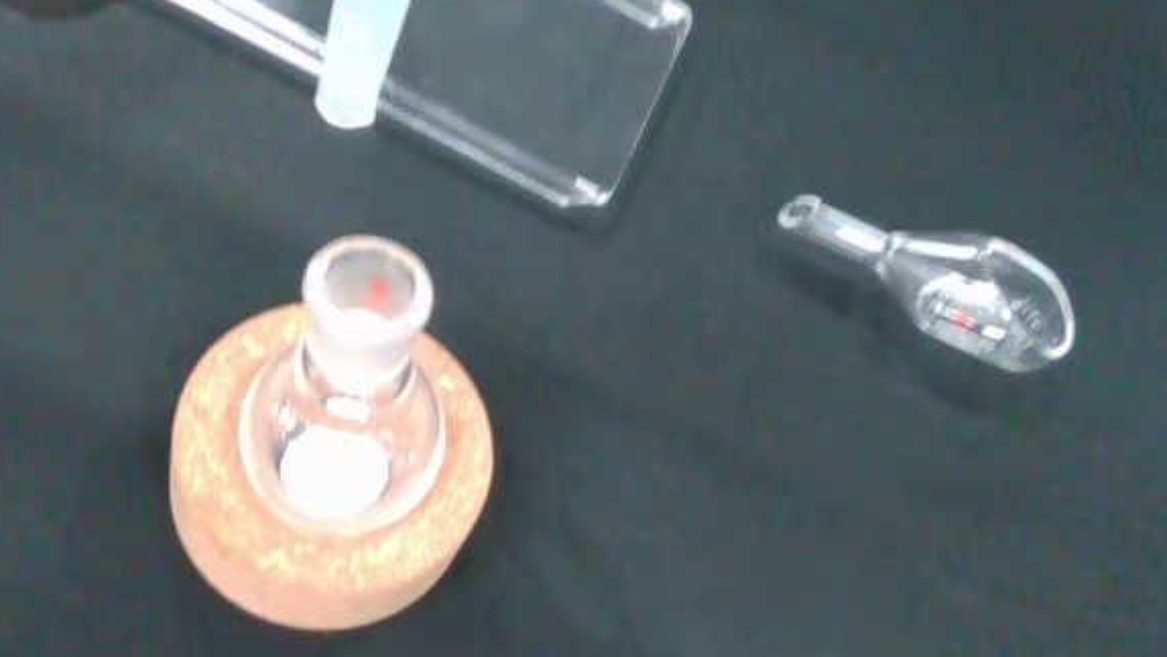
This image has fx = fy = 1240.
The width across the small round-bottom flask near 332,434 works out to 0.083 metres.
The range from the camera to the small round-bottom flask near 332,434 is 0.298 metres.
